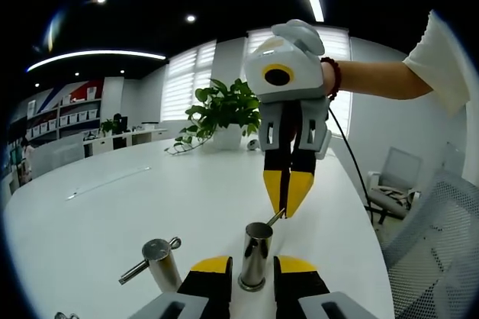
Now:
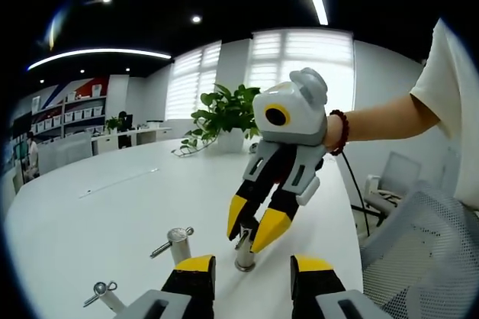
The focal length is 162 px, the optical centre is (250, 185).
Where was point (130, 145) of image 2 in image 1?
[125, 146]
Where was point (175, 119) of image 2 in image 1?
[171, 120]
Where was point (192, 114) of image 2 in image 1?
[187, 111]
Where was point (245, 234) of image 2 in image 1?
[255, 244]
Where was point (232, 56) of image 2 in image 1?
[227, 55]
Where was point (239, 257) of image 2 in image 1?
[243, 273]
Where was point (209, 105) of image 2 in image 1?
[204, 102]
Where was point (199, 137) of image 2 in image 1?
[194, 134]
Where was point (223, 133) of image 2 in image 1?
[219, 129]
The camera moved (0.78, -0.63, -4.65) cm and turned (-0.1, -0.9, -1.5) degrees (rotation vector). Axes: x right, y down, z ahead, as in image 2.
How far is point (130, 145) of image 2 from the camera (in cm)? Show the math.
Same point in image 1: (125, 146)
Lens distortion: too large to triangulate
Depth ≈ 304.5 cm
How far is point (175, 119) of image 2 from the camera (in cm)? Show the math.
Same point in image 1: (171, 120)
Lens distortion: too large to triangulate
Depth ≈ 335.3 cm
